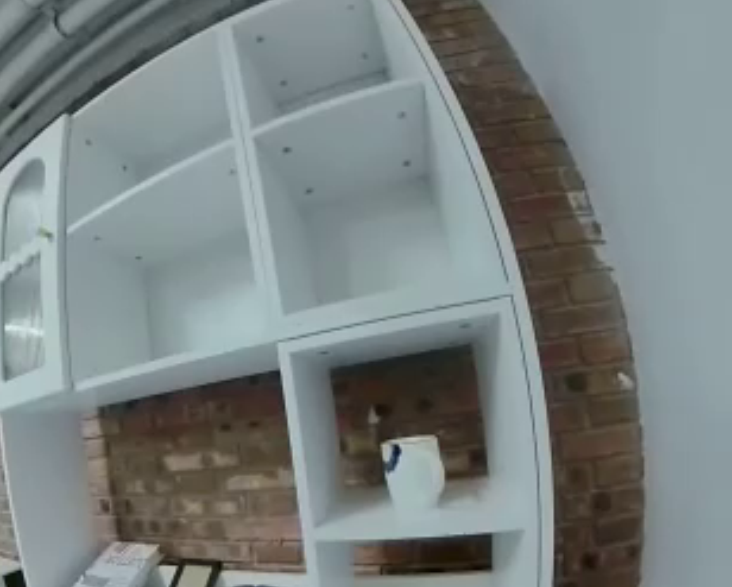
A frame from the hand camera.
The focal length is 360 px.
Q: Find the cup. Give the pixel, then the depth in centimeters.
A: [414, 471], 42.9 cm
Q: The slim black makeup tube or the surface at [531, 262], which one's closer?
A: can't see any slim black makeup tube
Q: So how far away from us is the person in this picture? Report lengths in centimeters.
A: not in the image
